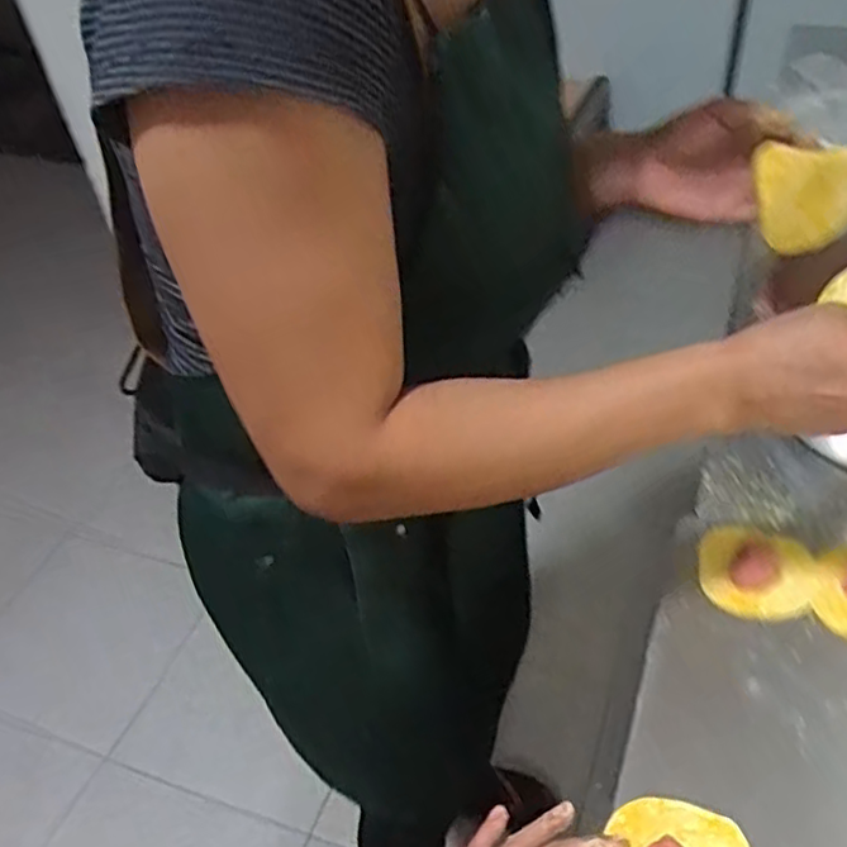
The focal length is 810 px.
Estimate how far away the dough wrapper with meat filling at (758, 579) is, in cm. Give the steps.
Edge pixels: (697, 576), (818, 577)
Physical size ≈ 9.2 cm
Apparent size = √((818 − 697)² + (577 − 576)²) = 121 px
Depth = focal length × physical size ÷ apparent size = 810 × 9.2 ÷ 121 = 61.6 cm
